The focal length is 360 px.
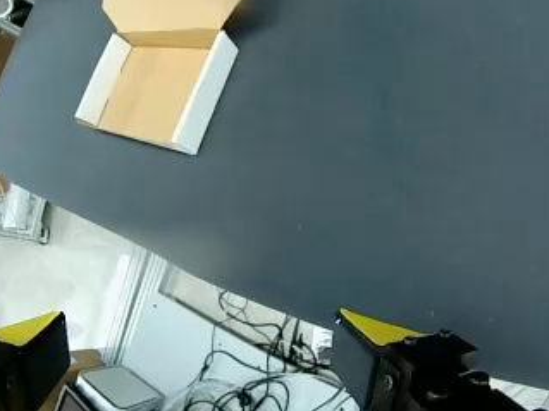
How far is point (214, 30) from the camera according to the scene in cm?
37.3

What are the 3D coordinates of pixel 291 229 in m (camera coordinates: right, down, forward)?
(0.016, 0.022, 0.339)

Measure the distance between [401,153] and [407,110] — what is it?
0.04 m

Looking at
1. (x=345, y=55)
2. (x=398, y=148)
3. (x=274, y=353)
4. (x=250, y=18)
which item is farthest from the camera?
(x=274, y=353)

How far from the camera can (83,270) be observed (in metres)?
1.45

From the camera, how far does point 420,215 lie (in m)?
0.30

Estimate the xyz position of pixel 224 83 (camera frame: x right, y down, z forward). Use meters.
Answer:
(-0.054, -0.140, 0.396)

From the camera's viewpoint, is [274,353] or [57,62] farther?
[274,353]

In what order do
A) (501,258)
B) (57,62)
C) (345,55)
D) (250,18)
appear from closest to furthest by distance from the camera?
(501,258) → (345,55) → (250,18) → (57,62)

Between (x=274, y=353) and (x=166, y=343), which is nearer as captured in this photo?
(x=274, y=353)

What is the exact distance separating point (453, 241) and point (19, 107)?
773mm

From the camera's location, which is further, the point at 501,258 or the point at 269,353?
the point at 269,353

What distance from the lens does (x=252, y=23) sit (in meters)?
0.40

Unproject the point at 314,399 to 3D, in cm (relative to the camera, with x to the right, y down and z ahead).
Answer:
(13.5, 55.0, 92.9)

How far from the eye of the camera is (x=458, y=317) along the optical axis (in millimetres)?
270

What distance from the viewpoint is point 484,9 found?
0.30 metres

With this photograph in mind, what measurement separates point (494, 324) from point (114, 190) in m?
0.45

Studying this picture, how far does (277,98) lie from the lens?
1.212 feet

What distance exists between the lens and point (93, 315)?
138.5 centimetres

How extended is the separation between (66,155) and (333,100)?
405 millimetres

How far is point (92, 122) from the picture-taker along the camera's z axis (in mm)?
458

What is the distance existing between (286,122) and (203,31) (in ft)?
0.50

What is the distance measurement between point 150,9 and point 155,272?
1.04m
